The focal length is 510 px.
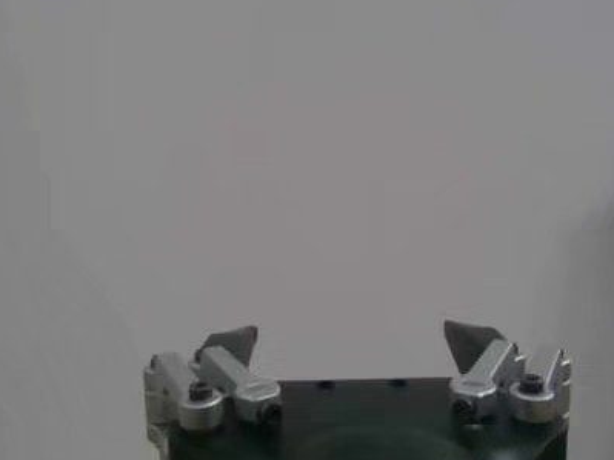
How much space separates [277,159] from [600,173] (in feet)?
1.451

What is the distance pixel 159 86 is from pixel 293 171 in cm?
21.6

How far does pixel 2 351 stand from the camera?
0.641 m

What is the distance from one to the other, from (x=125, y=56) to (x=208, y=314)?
0.368 metres

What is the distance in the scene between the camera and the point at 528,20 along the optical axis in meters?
0.709

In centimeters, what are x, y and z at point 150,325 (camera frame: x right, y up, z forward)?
(-19.4, -11.8, 64.3)

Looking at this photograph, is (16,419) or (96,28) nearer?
(16,419)

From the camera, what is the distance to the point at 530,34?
27.75 inches

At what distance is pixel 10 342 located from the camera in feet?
2.110

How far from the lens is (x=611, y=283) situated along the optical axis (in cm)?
64.0

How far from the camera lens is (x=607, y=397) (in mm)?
611

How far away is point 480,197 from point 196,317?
40.0 cm

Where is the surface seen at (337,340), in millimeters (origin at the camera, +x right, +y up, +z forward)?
(39, -138, 633)

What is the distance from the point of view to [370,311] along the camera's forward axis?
0.639 meters

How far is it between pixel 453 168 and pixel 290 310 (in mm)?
286

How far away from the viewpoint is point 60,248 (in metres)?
0.661

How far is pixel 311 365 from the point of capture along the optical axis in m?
0.629

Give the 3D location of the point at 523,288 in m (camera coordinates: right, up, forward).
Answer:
(0.282, -0.076, 0.641)

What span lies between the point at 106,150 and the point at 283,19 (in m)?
0.299
